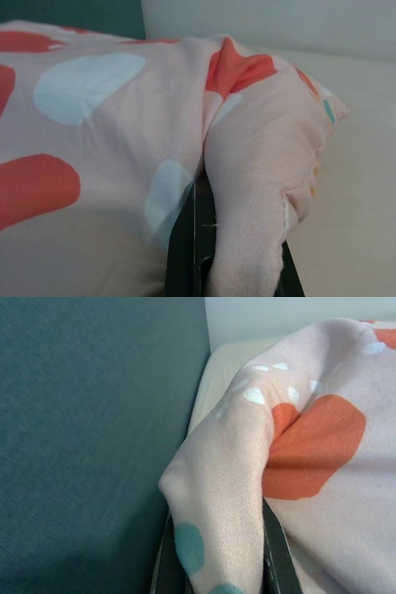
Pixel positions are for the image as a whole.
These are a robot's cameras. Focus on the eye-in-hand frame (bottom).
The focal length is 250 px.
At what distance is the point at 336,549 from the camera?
0.08 metres

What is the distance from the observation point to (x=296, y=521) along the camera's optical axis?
0.09 meters

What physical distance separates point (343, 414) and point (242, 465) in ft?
0.19

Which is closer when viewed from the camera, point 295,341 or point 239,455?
point 239,455

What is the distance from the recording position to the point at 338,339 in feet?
0.42

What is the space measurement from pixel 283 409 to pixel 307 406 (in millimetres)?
16

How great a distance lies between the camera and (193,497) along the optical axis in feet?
0.23

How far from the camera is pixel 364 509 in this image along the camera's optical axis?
0.09 metres

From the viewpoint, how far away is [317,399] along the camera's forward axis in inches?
4.42

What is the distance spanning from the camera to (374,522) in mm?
84

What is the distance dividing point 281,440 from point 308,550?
0.136ft

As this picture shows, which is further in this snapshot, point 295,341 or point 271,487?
point 295,341

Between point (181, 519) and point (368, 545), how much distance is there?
5.9cm

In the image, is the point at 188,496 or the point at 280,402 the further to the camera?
the point at 280,402

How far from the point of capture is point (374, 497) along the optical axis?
3.49 inches

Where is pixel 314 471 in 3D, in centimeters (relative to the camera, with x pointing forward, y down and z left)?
(9.6, 1.0, -4.3)

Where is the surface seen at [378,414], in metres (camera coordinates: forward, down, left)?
(0.099, -0.012, -0.070)
